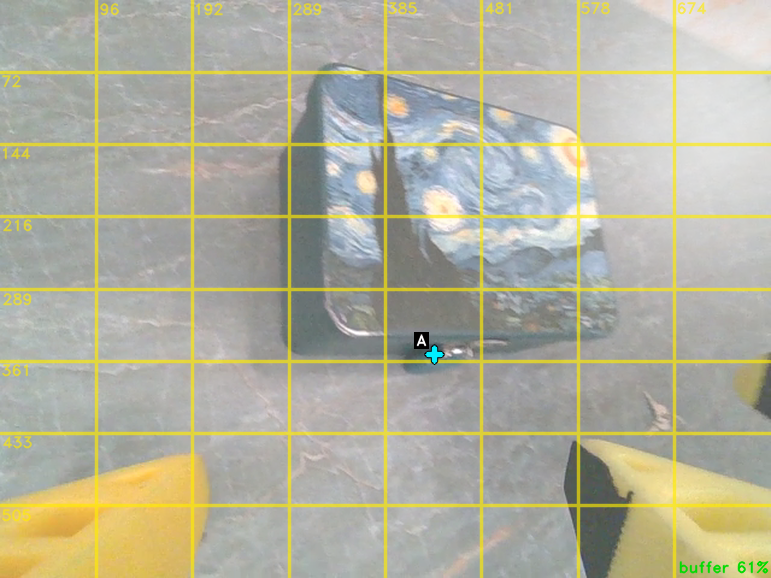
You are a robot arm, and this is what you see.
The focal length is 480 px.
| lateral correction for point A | Right. |
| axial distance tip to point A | 14.5 cm. |
